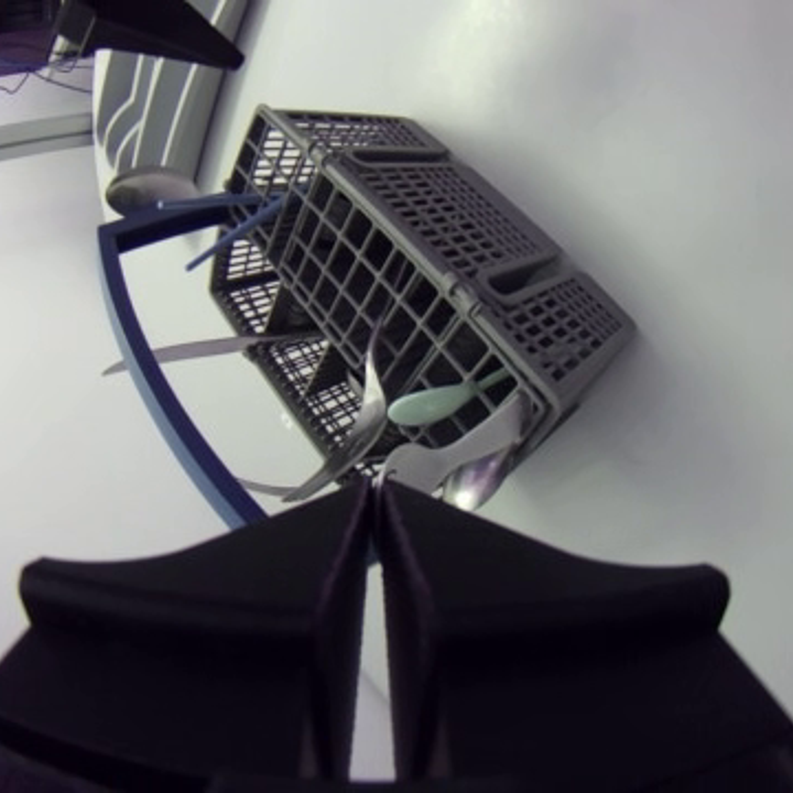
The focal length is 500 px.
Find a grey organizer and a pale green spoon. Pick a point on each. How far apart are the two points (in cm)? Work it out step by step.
Grey organizer: pixel (397, 239), depth ≈ 19.9 cm
Pale green spoon: pixel (421, 408), depth ≈ 18.0 cm
Difference across the image ≈ 6.7 cm
Depth difference = 19.9 - 18.0 = 1.9 cm
Total distance = √(difference across the image² + depth difference²) = √(6.7² + 1.9²) = 7.0 cm
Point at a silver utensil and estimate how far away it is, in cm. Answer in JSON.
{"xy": [205, 349], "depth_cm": 30.2}
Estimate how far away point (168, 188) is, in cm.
25.9
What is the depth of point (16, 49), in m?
0.875
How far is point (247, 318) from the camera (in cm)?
32.6
